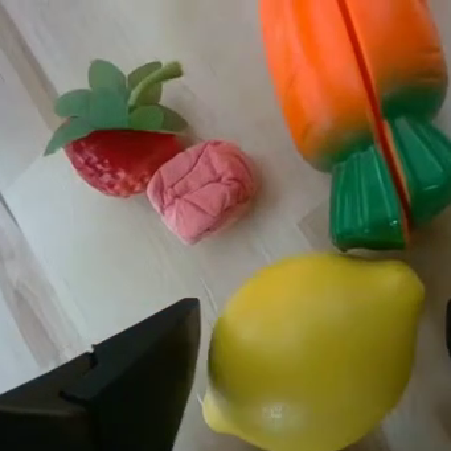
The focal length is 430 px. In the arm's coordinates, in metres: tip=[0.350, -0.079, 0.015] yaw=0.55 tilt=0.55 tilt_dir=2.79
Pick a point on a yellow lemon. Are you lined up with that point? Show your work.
Yellow lemon: at (314, 351)
Going straight down, the gripper lands at: (325, 317)
Gap right in the image ≈ 0.001 m
Gap up in the image ≈ -0.006 m
Image right, in the arm's axes = (cos(yaw), sin(yaw)) = (cos(0.55), sin(0.55)) = (0.853, 0.523)
Image up, in the arm's axes = (-sin(yaw), cos(yaw)) = (-0.523, 0.853)
Move = gap right · image right + gap up · image up = 0.001 · (0.853, 0.523) + (-0.006) · (-0.523, 0.853) = (0.004, -0.005) m
New position = tip + move = (0.350, -0.079) + (0.004, -0.005) = (0.354, -0.084) m
Length of the move = √(0.004² + (-0.005)²) = 0.006 m
Lined up (within 0.02 m)? 0.006 < 0.02, so yes
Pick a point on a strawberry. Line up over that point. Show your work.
Strawberry: at (117, 139)
Going straight down, the gripper lands at: (325, 317)
Gap right in the image ≈ -0.059 m
Gap up in the image ≈ 0.050 m
Image right, in the arm's axes = (cos(yaw), sin(yaw)) = (cos(0.55), sin(0.55)) = (0.853, 0.523)
Image up, in the arm's axes = (-sin(yaw), cos(yaw)) = (-0.523, 0.853)
Move = gap right · image right + gap up · image up = -0.059 · (0.853, 0.523) + 0.050 · (-0.523, 0.853) = (-0.076, 0.012) m
New position = tip + move = (0.350, -0.079) + (-0.076, 0.012) = (0.274, -0.067) m
Length of the move = √((-0.076)² + 0.012²) = 0.077 m
Lined up already (within 0.02 m)? 0.077 ≥ 0.02, so no
